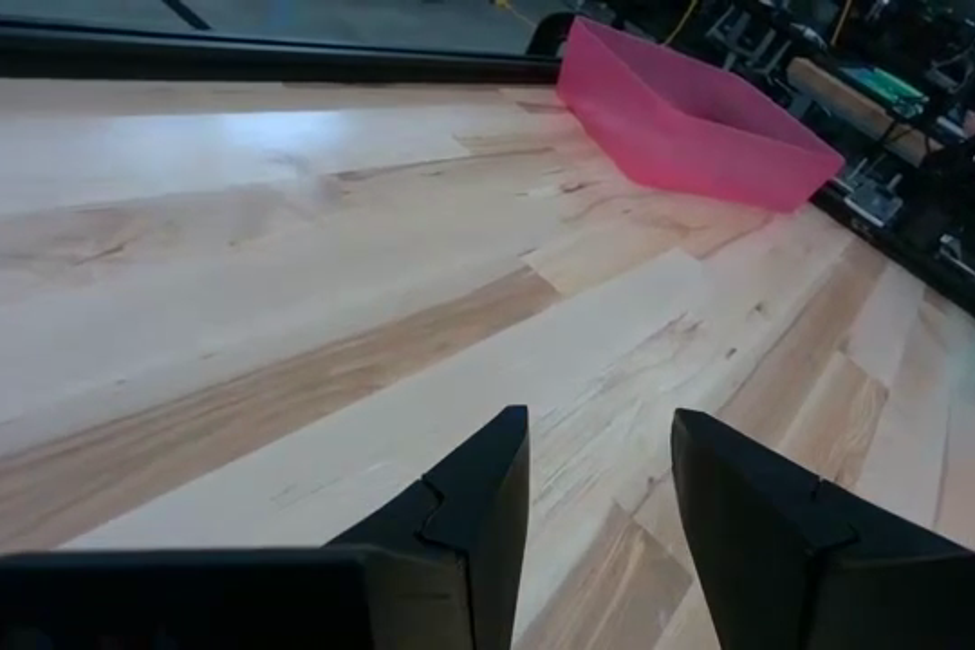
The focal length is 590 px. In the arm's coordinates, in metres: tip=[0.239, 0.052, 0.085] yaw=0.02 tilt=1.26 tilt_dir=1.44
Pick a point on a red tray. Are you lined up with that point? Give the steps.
Red tray: at (696, 134)
Spot straight below the gripper: (436, 640)
Gap right in the image ≈ 0.134 m
Gap up in the image ≈ 0.382 m
Image right, in the arm's axes = (cos(yaw), sin(yaw)) = (cos(0.02), sin(0.02)) = (1.000, 0.020)
Image up, in the arm's axes = (-sin(yaw), cos(yaw)) = (-0.020, 1.000)
Move = gap right × image right + gap up × image up = 0.134 × (1.000, 0.020) + 0.382 × (-0.020, 1.000) = (0.126, 0.385) m
New position = tip + move = (0.239, 0.052) + (0.126, 0.385) = (0.365, 0.437) m
Distance to move = √(0.126² + 0.385²) = 0.405 m
Lined up (within 0.02 m)? 0.405 ≥ 0.02, so no
